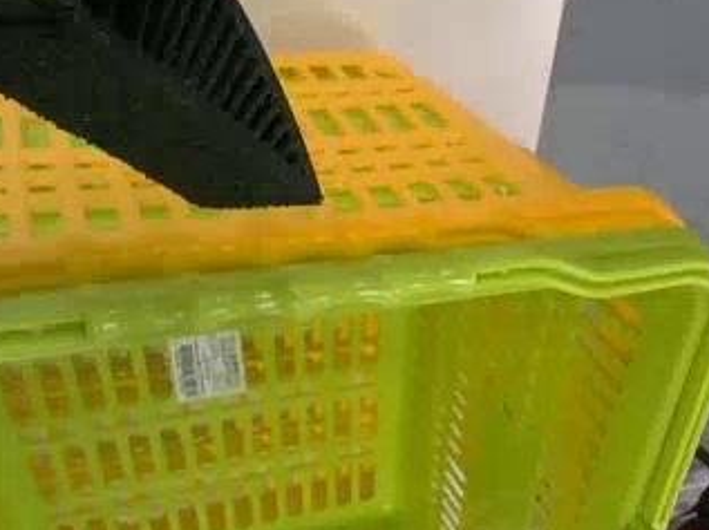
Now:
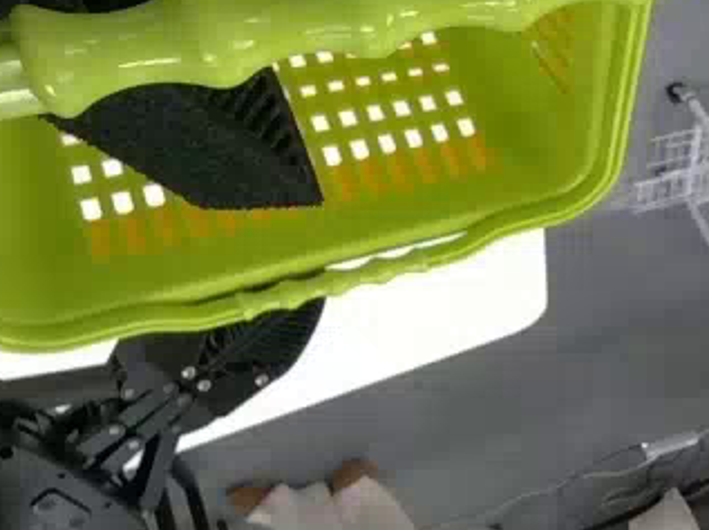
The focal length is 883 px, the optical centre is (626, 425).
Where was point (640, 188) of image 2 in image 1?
out of view
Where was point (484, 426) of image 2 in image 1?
out of view
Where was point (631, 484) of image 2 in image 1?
out of view
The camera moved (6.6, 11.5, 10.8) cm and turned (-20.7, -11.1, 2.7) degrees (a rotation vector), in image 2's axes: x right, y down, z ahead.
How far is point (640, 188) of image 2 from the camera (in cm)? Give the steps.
In image 1: out of view, so can't triangulate
Depth ≈ 198.0 cm
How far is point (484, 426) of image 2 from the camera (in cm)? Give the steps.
In image 1: out of view, so can't triangulate
Depth ≈ 265.8 cm
